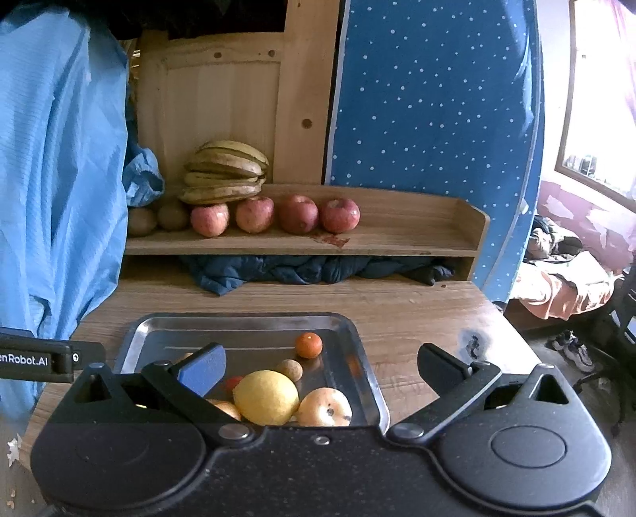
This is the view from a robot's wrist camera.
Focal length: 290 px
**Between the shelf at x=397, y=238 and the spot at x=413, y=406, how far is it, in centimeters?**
30.8

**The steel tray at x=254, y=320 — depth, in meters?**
0.390

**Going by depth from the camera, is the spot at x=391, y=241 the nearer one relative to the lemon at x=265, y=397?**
Nope

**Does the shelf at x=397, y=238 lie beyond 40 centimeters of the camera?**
Yep

